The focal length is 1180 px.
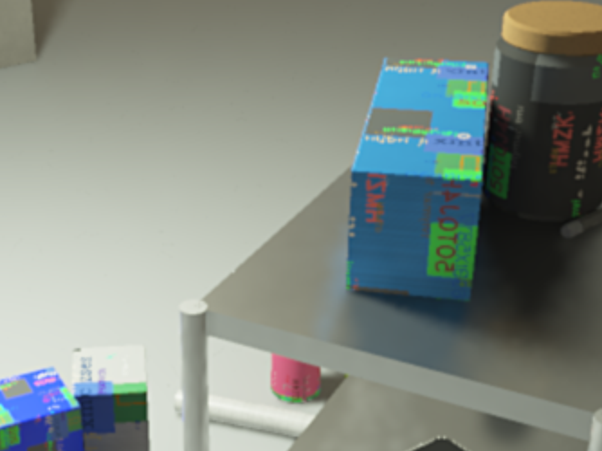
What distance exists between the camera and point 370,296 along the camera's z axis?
2.215ft

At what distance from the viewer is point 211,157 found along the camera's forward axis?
1.860 meters

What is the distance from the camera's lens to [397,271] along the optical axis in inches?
26.42

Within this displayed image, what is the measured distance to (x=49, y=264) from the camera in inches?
60.10

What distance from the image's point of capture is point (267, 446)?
3.885 ft

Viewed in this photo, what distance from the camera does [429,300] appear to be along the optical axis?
2.208 ft

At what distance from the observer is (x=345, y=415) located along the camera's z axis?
2.916 ft
